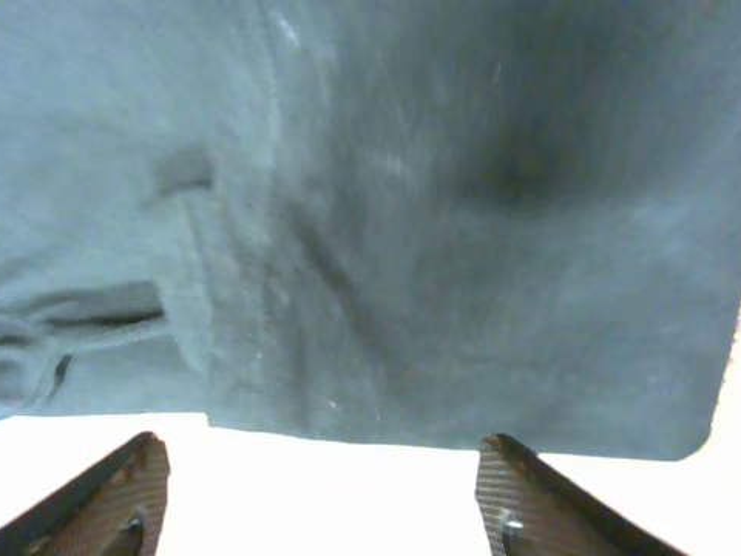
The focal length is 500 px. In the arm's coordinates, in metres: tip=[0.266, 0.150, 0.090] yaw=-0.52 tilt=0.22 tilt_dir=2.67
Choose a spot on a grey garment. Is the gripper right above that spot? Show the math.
Grey garment: at (392, 206)
Spot straight below the gripper: (380, 261)
Offset right in the picture ~ 0.003 m
Offset up in the picture ~ 0.020 m
Picture right, in the arm's axes = (cos(yaw), sin(yaw)) = (cos(-0.52), sin(-0.52)) = (0.868, -0.497)
Picture up, in the arm's axes = (-sin(yaw), cos(yaw)) = (0.497, 0.868)
Move = offset right * picture right + offset up * picture up = 0.003 * (0.868, -0.497) + 0.020 * (0.497, 0.868) = (0.013, 0.016) m
Goal = tip + move = (0.266, 0.150) + (0.013, 0.016) = (0.279, 0.166) m
Distance to move = sqrt(0.013**2 + 0.016**2) = 0.021 m
Lined up (within 0.02 m)? 0.021 >= 0.02, so no
